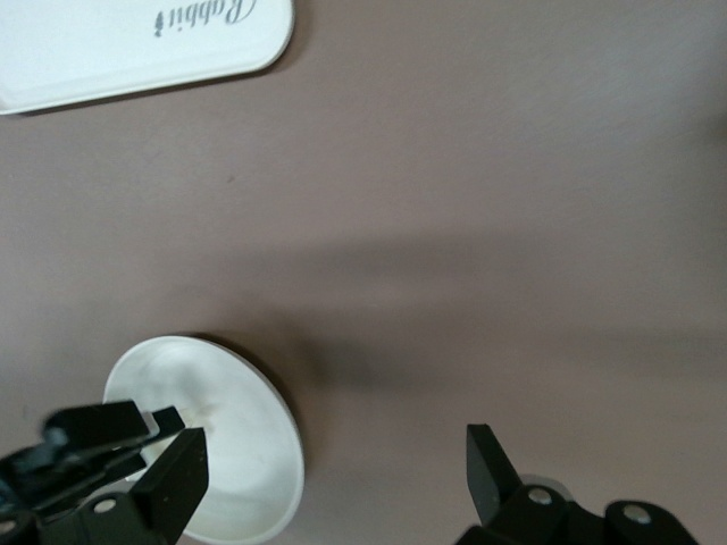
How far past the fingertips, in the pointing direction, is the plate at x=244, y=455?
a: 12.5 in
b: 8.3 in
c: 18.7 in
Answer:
b: 8.3 in
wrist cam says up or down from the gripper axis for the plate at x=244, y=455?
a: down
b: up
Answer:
a: down
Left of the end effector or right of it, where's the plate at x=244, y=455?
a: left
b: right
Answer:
a: left
